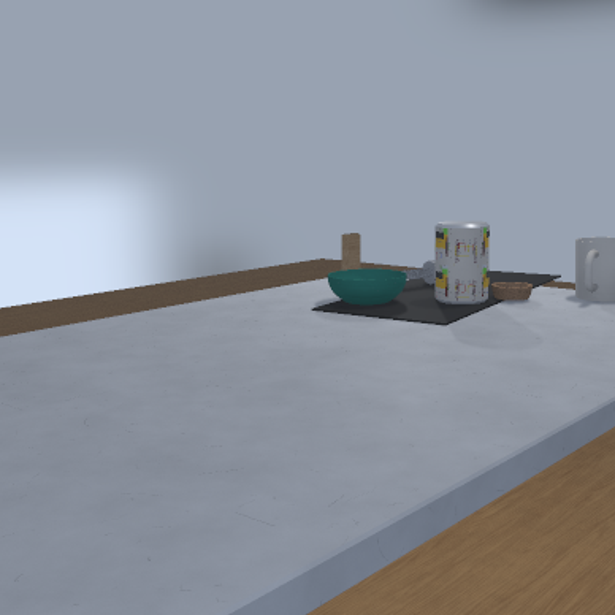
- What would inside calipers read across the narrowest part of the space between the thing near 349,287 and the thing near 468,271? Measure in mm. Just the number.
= 40
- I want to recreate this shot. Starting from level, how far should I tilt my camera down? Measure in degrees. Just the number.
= 11
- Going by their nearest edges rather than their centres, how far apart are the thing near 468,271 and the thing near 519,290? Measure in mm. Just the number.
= 9
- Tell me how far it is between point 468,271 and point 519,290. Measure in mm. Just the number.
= 83
